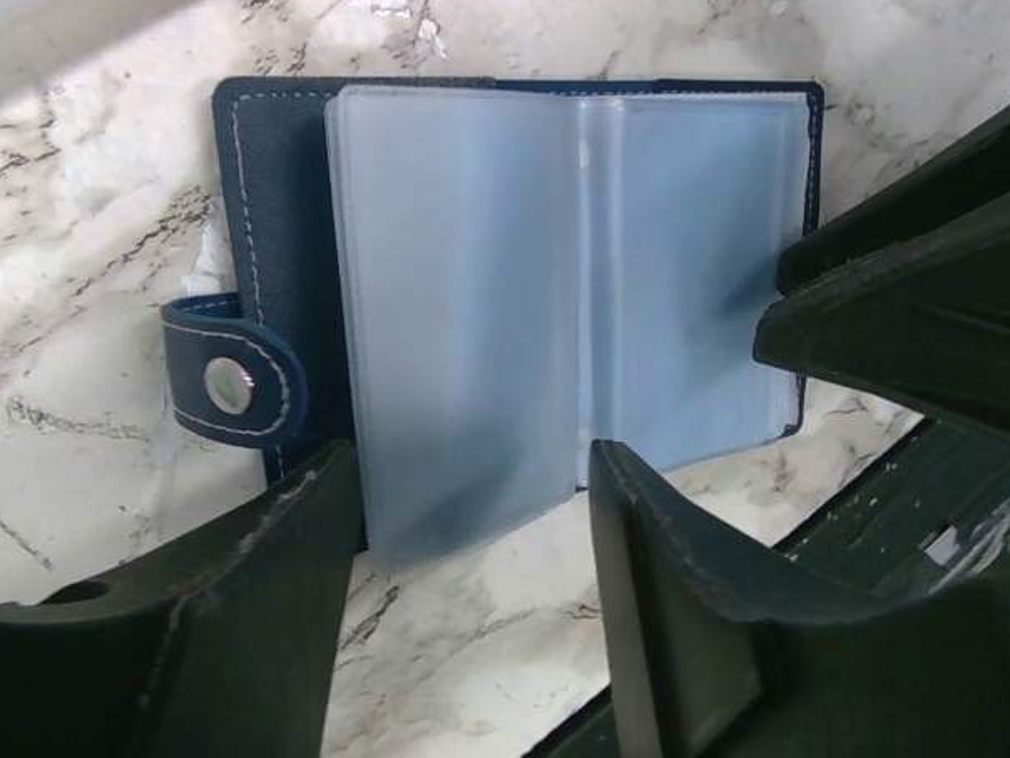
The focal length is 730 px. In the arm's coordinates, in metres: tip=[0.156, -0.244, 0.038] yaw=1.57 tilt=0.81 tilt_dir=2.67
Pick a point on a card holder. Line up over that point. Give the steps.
Card holder: at (567, 226)
Where the gripper would land: (460, 445)
Error right in the picture ≈ 0.028 m
Error up in the picture ≈ 0.046 m
Picture right, in the arm's axes = (cos(yaw), sin(yaw)) = (cos(1.57), sin(1.57)) = (0.001, 1.000)
Picture up, in the arm's axes = (-sin(yaw), cos(yaw)) = (-1.000, 0.001)
Move = error right × picture right + error up × picture up = 0.028 × (0.001, 1.000) + 0.046 × (-1.000, 0.001) = (-0.046, 0.028) m
Target = tip + move = (0.156, -0.244) + (-0.046, 0.028) = (0.110, -0.216) m
Distance to move = √((-0.046)² + 0.028²) = 0.054 m
Already lined up (within 0.02 m)? 0.054 ≥ 0.02, so no
